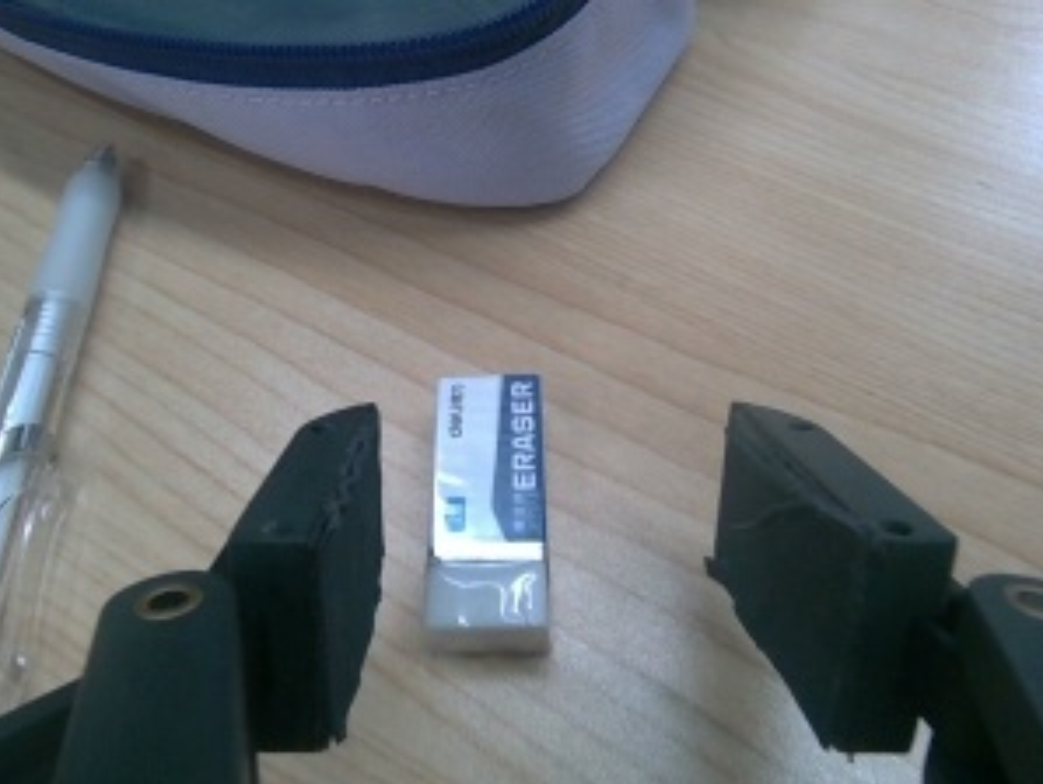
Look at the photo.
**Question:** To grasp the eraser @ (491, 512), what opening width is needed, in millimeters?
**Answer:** 17 mm.

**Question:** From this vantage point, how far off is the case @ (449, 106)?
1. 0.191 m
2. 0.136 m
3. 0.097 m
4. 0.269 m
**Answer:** 2.

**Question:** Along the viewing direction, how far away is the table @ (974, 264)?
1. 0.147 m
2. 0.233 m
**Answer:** 1.

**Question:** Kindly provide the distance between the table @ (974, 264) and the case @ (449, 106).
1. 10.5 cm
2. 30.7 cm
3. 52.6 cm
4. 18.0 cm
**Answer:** 1.

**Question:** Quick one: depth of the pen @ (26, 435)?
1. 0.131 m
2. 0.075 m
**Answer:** 1.

